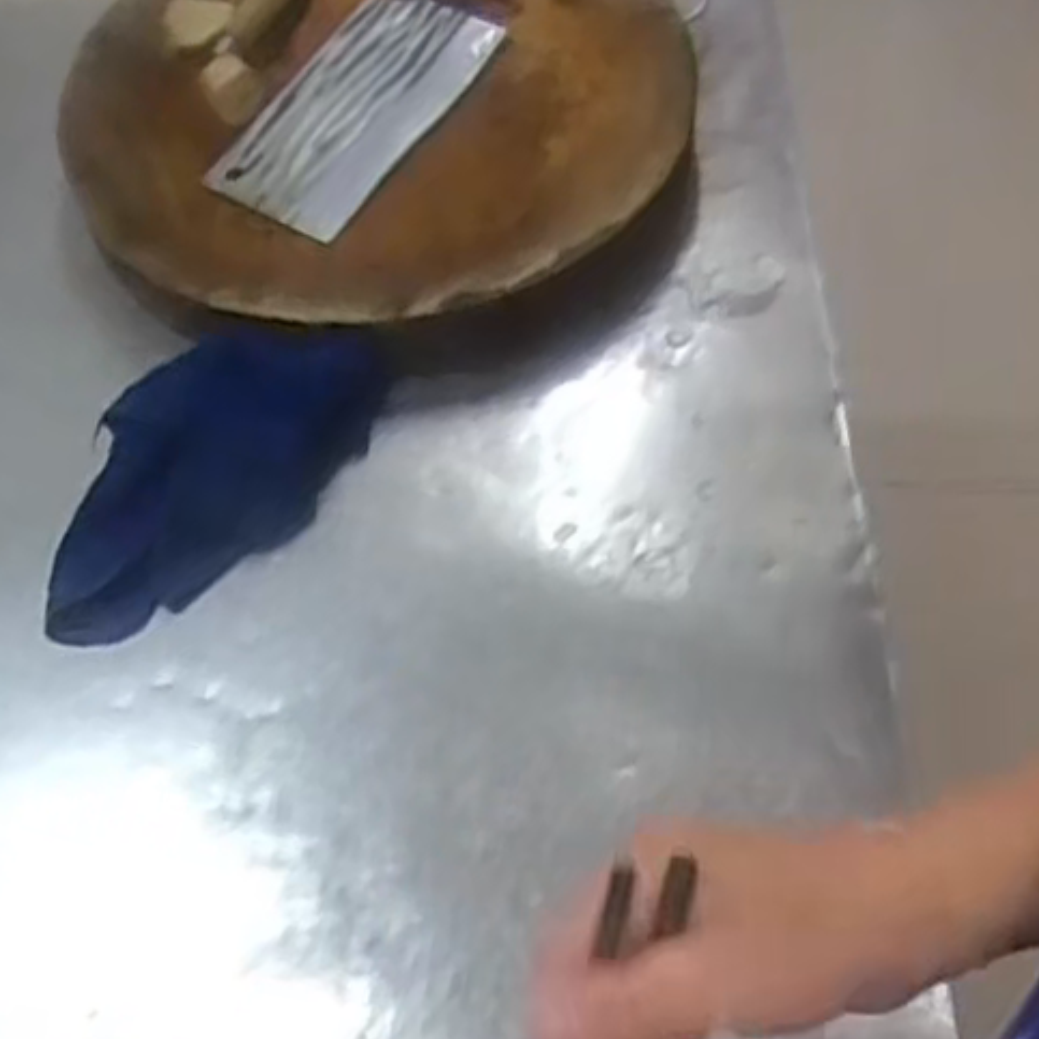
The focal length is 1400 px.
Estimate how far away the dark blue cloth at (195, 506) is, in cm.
70.5
